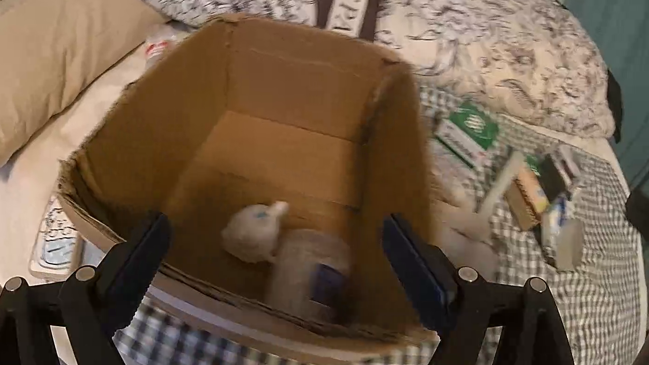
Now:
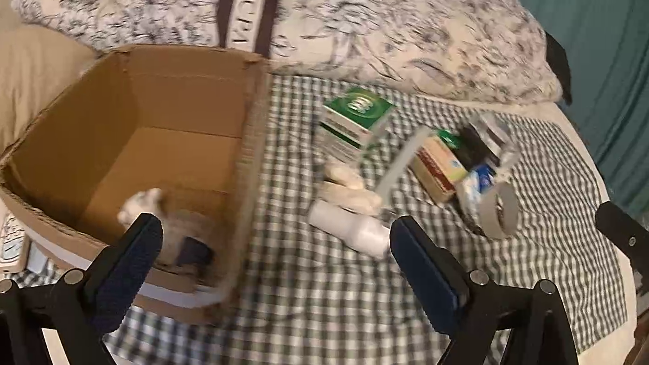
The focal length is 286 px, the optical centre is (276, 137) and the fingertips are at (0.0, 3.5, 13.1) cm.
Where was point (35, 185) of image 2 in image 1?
[111, 189]
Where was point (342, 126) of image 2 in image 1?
[459, 144]
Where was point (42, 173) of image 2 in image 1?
[121, 169]
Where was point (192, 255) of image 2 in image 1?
[326, 287]
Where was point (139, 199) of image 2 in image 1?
[260, 215]
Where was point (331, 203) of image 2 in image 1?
[448, 225]
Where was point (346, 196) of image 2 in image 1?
[458, 219]
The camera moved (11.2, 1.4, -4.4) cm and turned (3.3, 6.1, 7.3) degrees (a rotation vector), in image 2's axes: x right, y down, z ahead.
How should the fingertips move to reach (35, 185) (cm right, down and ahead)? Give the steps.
Same point in image 1: (111, 189)
Lens distortion: too large to triangulate
Depth by eye: about 21.5 cm
Right of the camera: about -25.0 cm
Down from the camera: about 5.0 cm
From the fingertips = (right, down, depth) - fingertips = (-25.0, 5.0, 21.5) - (0.0, 3.5, 13.1) = (-25.0, 1.5, 8.4) cm
Between the fingers? no
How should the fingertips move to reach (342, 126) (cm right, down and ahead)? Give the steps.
Same point in image 1: (459, 144)
Lens distortion: too large to triangulate
Depth by eye: about 37.8 cm
Right of the camera: about 9.0 cm
Down from the camera: about -1.4 cm
From the fingertips = (right, down, depth) - fingertips = (9.0, -1.4, 37.8) - (0.0, 3.5, 13.1) = (9.0, -4.9, 24.7) cm
Between the fingers? no
